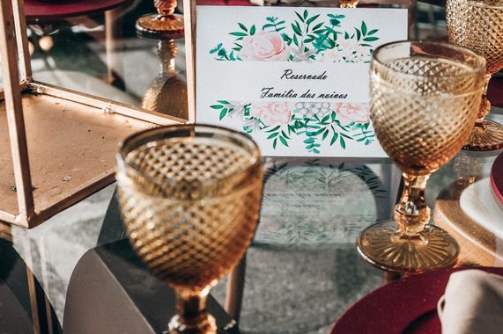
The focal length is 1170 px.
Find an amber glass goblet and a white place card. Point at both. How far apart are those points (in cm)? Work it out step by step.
Amber glass goblet: at (190, 251), depth: about 67.9 cm
White place card: at (293, 75), depth: about 96.0 cm
Gap across the image: about 15.0 cm
Depth gap = 96.0 - 67.9 = 28.1 cm
Straight-line distance = sqrt(gap across the image^2 + depth gap^2) = sqrt(15.0^2 + 28.1^2) = 31.9 cm
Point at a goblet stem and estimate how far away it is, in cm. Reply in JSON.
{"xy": [192, 331], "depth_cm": 72.9}
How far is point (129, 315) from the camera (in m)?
0.782
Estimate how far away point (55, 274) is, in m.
0.839
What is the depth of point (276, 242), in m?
0.876
